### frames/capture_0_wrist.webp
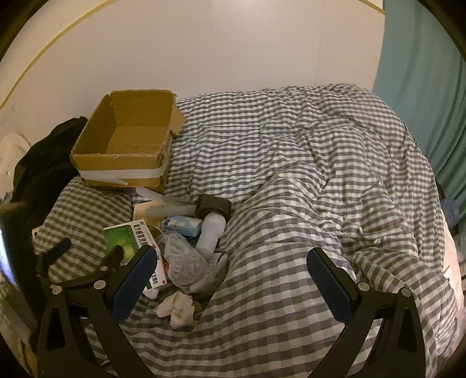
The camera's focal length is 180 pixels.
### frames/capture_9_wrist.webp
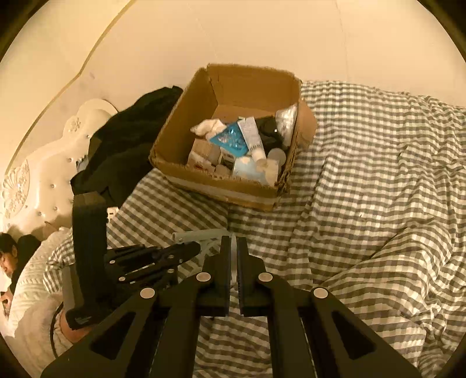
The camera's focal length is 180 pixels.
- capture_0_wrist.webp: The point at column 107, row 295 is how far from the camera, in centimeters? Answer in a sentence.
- The point at column 107, row 295 lies at roughly 5.1 cm from the camera.
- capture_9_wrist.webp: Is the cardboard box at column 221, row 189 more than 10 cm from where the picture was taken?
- Yes.
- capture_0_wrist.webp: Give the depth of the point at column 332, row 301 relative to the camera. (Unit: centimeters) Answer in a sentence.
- Seen from the camera, the point at column 332, row 301 lies at a depth of 6.6 cm.
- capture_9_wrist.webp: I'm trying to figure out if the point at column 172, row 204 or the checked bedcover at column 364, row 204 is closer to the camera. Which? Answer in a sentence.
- For the point at column 172, row 204 versus the checked bedcover at column 364, row 204, closer to the camera is the checked bedcover at column 364, row 204.
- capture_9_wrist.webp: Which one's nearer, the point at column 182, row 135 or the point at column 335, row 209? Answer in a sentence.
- In the comparison between the point at column 182, row 135 and the point at column 335, row 209, the closer to the camera is the point at column 335, row 209.
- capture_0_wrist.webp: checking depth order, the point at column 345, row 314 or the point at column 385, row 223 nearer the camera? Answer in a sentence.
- Checking the point at column 345, row 314 against the point at column 385, row 223, the one with less depth is the point at column 345, row 314.
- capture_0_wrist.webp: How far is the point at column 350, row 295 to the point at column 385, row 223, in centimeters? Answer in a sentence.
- distance from the point at column 350, row 295 to the point at column 385, row 223 is roughly 24.2 cm
